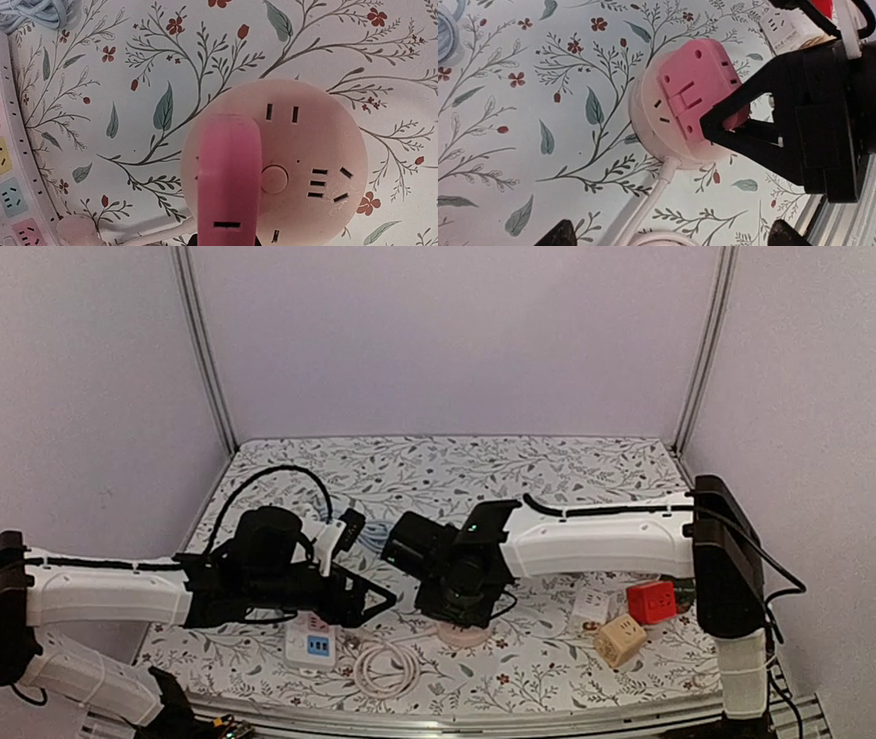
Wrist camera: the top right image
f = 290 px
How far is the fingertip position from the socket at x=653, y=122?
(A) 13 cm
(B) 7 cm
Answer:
A
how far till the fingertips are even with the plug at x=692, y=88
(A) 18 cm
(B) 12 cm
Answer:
B
